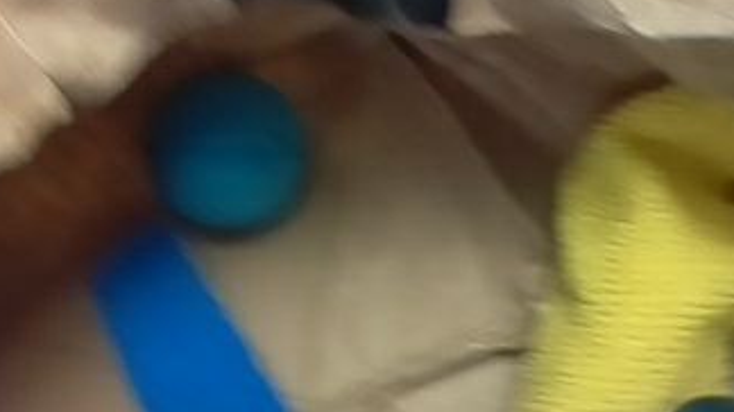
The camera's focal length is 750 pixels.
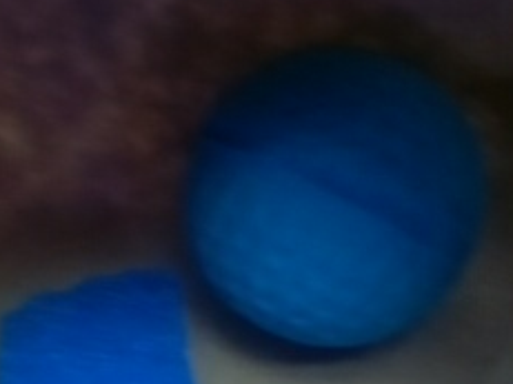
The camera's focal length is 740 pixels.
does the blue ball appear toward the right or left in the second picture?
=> right
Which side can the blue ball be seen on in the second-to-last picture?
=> left
